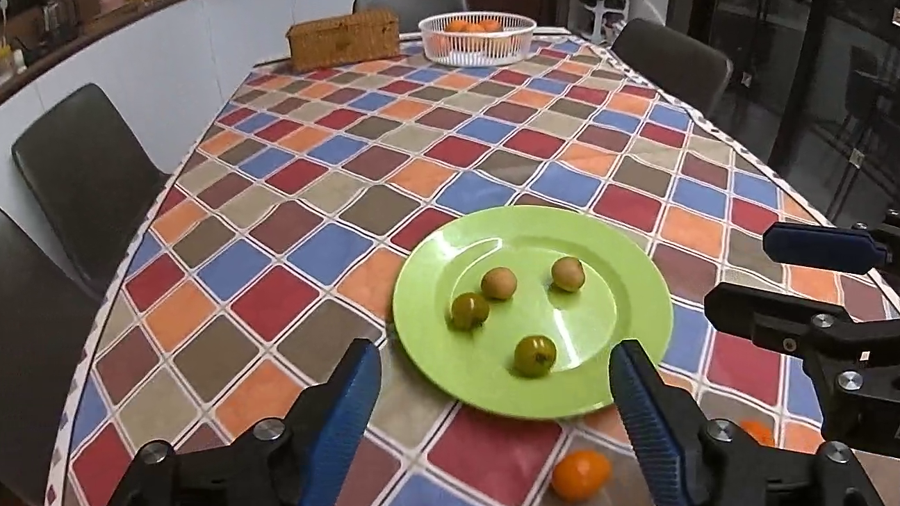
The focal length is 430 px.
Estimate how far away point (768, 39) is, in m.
1.32
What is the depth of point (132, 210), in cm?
75.1
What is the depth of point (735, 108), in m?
1.63
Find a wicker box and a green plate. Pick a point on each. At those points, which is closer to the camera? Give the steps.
Wicker box: at (342, 41), depth: about 83.3 cm
Green plate: at (591, 384), depth: about 27.2 cm
Comparison: 27.2 < 83.3
Closer: green plate
